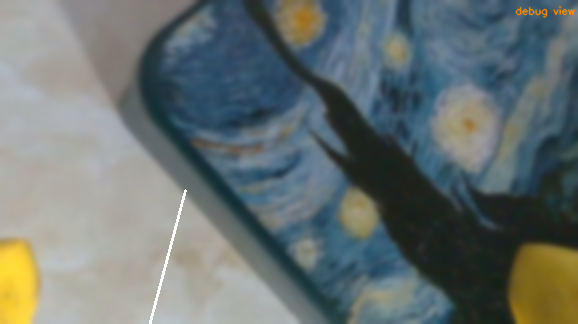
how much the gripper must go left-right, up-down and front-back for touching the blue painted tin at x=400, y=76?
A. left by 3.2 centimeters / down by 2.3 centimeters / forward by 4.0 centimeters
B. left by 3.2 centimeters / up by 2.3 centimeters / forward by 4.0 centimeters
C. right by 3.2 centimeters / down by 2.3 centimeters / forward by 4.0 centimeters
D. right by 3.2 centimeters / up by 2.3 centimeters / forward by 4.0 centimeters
D. right by 3.2 centimeters / up by 2.3 centimeters / forward by 4.0 centimeters
